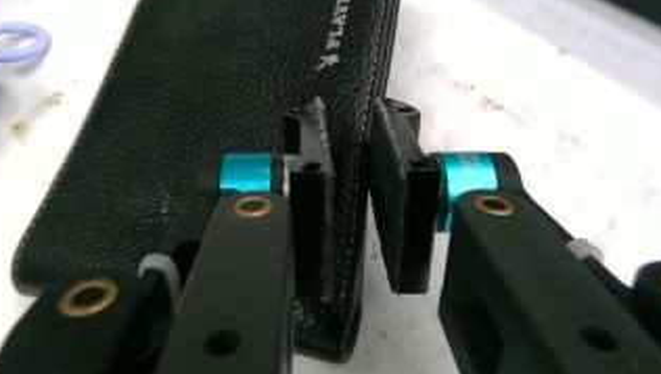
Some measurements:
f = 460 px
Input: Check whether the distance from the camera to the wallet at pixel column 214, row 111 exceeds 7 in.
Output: no
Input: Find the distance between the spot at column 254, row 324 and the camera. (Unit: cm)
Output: 5.2 cm
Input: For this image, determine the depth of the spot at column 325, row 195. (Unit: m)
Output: 0.078 m
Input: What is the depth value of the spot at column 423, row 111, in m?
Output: 0.137 m
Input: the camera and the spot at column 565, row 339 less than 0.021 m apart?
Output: no
